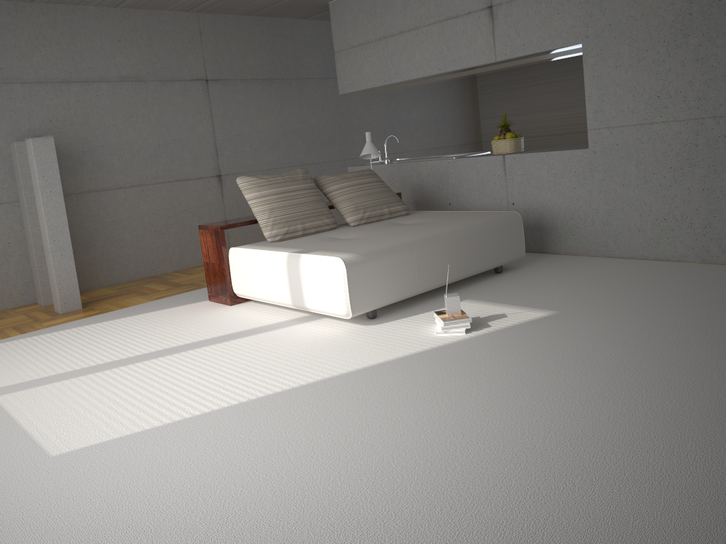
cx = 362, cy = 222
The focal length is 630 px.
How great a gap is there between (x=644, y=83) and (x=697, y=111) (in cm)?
49

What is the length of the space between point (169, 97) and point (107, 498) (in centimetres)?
592

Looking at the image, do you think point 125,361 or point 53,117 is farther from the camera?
point 53,117

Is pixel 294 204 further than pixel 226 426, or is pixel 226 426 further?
pixel 294 204

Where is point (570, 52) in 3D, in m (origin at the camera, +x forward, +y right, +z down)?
(6.22, 2.06, -1.69)

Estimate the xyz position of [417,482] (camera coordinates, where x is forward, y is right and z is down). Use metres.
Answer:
(2.34, 0.20, 0.98)

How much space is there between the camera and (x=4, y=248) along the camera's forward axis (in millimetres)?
6469

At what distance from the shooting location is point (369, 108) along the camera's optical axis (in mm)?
9784

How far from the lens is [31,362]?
14.7 feet

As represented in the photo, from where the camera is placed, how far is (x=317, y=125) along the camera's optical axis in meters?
9.13

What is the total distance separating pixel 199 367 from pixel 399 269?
1583mm

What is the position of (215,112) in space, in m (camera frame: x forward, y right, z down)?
(8.03, -1.89, -1.40)

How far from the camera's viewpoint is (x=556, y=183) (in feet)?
19.9

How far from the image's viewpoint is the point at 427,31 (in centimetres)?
696

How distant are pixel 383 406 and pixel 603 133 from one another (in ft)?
12.2

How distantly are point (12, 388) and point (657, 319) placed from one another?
4.06 m

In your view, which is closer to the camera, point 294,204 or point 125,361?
point 125,361

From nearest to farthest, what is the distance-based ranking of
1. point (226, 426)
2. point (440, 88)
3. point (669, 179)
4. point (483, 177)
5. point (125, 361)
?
point (226, 426)
point (125, 361)
point (669, 179)
point (483, 177)
point (440, 88)

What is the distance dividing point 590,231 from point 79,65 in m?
5.67

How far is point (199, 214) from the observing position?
26.0 ft

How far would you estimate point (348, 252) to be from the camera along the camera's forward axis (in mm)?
4516

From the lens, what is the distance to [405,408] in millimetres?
3008

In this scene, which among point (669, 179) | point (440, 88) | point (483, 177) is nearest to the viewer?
point (669, 179)
